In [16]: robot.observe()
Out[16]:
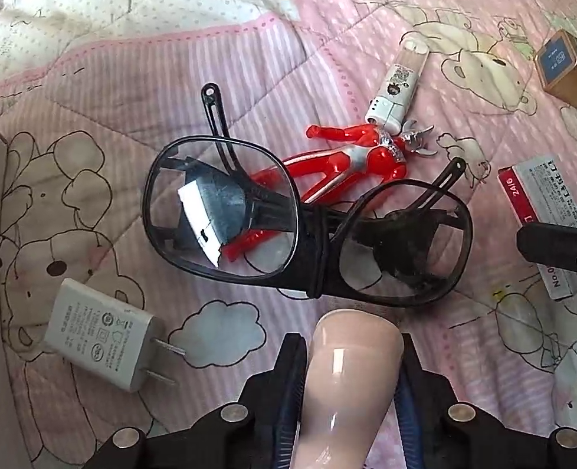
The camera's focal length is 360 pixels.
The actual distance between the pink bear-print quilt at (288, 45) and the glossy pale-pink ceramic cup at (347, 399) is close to 189 mm.
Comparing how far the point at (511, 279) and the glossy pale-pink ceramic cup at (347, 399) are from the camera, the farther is the point at (511, 279).
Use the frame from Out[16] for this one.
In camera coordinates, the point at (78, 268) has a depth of 142 mm.
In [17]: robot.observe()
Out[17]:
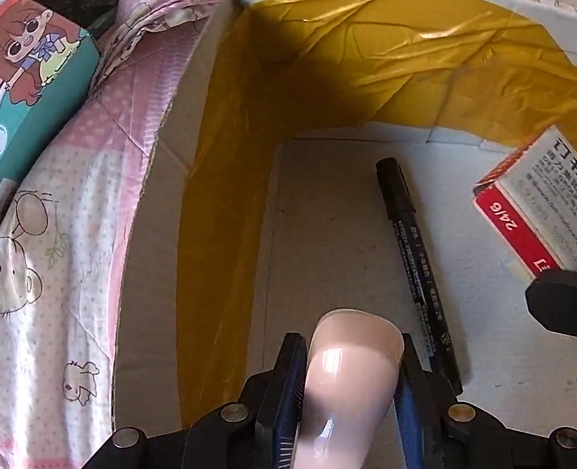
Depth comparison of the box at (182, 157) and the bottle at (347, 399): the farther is the box.
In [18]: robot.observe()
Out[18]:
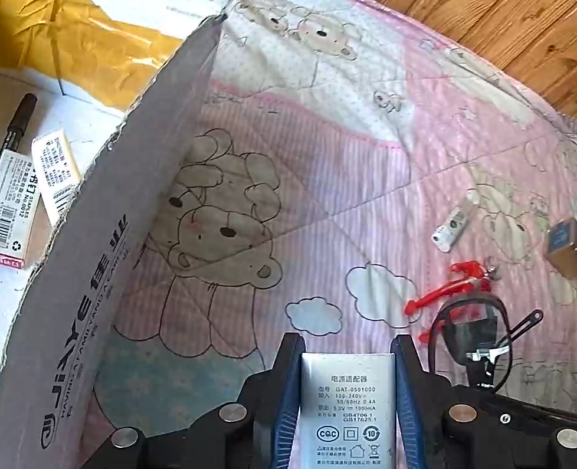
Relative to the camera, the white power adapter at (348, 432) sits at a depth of 97 mm.
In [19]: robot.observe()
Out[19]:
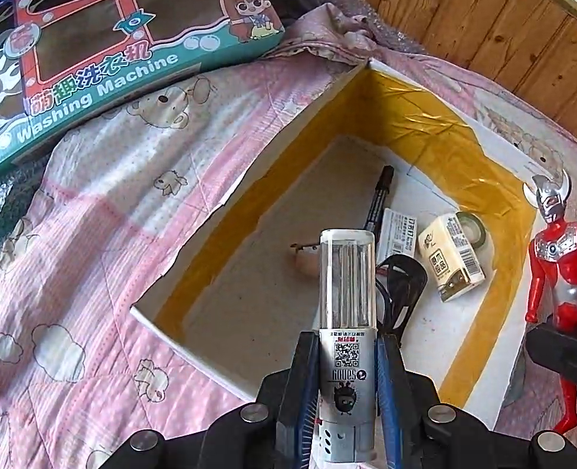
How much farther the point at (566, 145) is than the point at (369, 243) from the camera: 361 mm.
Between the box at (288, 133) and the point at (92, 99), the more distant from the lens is the point at (92, 99).
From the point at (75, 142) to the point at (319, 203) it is 280 mm.
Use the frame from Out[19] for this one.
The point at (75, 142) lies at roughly 340 mm from the camera.
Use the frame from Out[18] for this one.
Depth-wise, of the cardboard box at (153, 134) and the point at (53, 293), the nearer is the point at (53, 293).
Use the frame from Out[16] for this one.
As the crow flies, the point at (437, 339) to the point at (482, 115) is 148 mm.
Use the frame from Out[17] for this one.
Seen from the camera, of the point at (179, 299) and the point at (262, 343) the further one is the point at (262, 343).
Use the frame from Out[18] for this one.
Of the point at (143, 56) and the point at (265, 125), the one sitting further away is the point at (265, 125).
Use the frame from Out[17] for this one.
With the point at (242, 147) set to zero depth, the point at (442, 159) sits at 38 mm.
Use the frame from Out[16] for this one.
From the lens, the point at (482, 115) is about 201 mm away.
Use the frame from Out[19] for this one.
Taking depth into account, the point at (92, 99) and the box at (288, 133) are 238 mm apart.
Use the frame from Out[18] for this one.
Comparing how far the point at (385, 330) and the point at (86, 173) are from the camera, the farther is the point at (385, 330).
